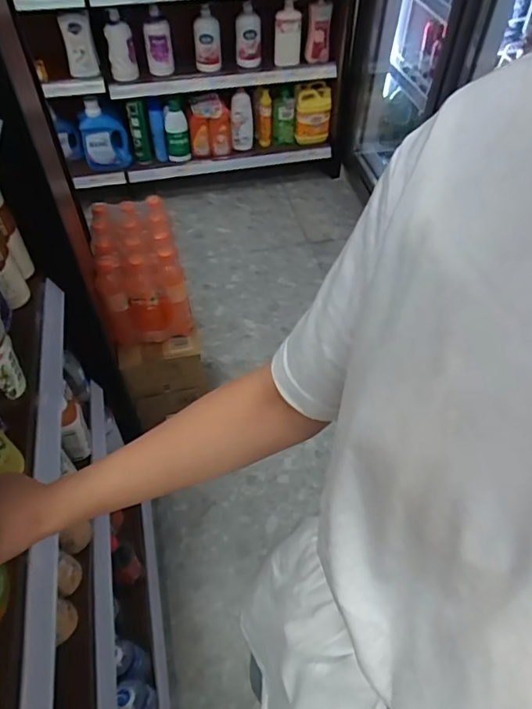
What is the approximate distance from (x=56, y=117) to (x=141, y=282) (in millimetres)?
1369

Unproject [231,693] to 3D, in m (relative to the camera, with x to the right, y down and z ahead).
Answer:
(-0.082, 0.794, 1.173)

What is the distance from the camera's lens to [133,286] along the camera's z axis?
107.6 cm

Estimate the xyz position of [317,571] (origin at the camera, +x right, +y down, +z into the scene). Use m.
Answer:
(0.040, 0.169, 0.391)

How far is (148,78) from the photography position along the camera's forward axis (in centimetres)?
206.7

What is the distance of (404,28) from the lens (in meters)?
1.869

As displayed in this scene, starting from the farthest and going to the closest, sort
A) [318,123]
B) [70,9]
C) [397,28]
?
[318,123] → [397,28] → [70,9]

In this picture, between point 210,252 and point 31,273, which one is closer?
point 31,273

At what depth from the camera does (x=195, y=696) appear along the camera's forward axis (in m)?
1.166

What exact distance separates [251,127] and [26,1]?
3.447ft

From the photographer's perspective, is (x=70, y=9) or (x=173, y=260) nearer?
(x=173, y=260)

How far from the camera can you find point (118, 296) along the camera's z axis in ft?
3.547

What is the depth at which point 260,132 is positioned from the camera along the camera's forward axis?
2.321m

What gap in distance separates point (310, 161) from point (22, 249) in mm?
1859

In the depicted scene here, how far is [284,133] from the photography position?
238.4cm

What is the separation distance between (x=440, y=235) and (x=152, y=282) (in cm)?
92.7

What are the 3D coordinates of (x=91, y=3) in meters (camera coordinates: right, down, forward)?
(-0.598, -1.199, 1.712)

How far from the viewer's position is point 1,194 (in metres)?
0.746

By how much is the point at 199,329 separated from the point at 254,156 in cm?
99.8

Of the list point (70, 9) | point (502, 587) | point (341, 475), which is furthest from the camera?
point (70, 9)

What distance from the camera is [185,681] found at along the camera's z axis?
1183 mm

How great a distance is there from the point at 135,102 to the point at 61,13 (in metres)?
0.435
